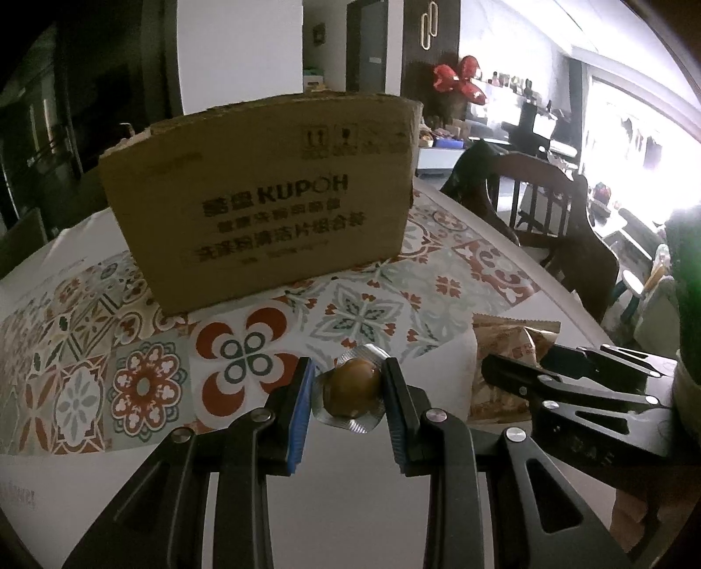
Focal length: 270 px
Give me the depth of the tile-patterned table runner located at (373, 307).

21.7 cm

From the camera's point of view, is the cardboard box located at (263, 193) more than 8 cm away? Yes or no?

yes

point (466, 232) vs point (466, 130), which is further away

point (466, 130)

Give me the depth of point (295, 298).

22.3 cm

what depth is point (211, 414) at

14.8 cm

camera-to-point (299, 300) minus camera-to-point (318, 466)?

9.0 cm

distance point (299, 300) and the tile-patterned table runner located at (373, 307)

6.1 cm

